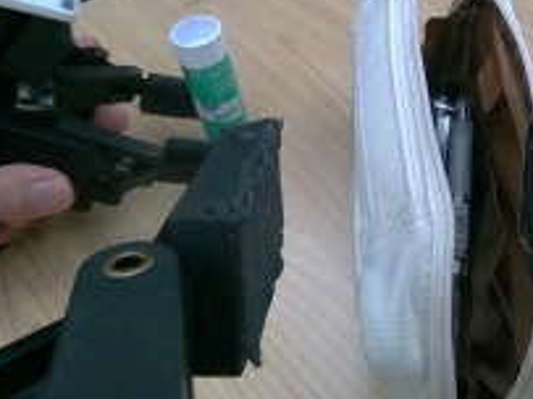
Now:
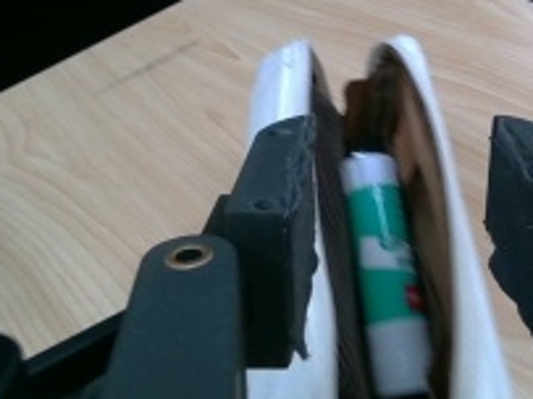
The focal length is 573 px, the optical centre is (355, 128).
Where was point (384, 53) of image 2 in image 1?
out of view
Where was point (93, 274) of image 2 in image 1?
hidden
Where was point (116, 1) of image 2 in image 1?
out of view
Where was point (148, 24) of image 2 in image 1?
out of view
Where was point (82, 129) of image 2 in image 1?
[161, 44]
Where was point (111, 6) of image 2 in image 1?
out of view
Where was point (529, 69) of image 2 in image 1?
out of view
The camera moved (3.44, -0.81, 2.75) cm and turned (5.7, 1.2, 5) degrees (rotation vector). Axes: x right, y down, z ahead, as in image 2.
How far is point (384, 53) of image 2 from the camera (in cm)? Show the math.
Match in image 1: out of view, so can't triangulate
Estimated depth ≈ 26.0 cm
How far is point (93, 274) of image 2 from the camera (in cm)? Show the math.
Match in image 1: hidden, so can't triangulate
Estimated depth ≈ 30.3 cm
